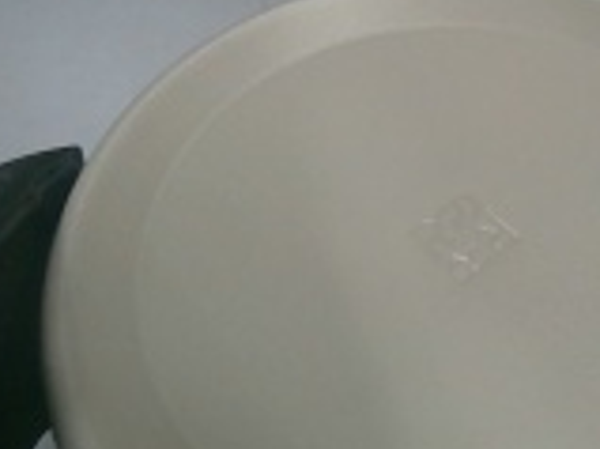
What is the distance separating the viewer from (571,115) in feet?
0.280

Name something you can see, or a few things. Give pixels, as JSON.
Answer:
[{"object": "cream lid", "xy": [477, 292]}]

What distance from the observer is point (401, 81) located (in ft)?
0.292

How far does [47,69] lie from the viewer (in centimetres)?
16.3

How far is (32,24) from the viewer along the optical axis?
0.557 ft

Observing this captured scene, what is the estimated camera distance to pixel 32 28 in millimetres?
169

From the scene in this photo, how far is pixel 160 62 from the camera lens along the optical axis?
161 millimetres

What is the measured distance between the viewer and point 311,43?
0.092 meters

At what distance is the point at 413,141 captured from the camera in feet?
0.279
